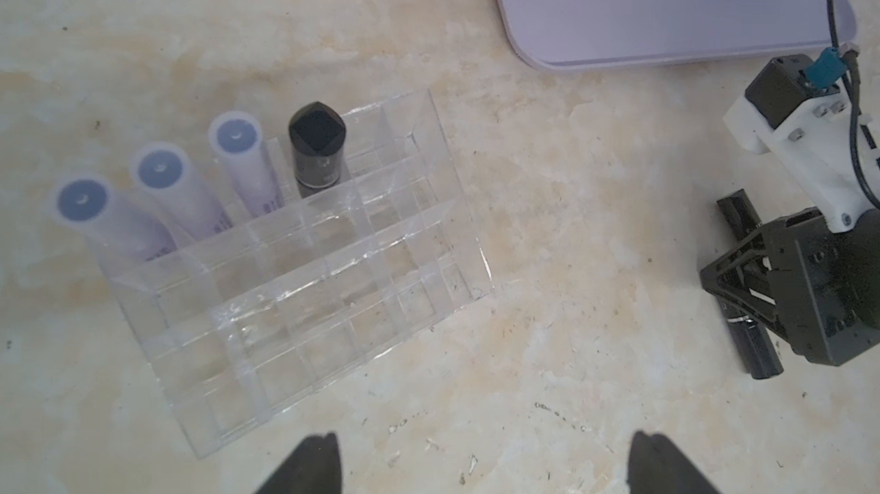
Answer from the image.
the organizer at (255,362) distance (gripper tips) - 0.17 m.
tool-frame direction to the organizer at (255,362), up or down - Down.
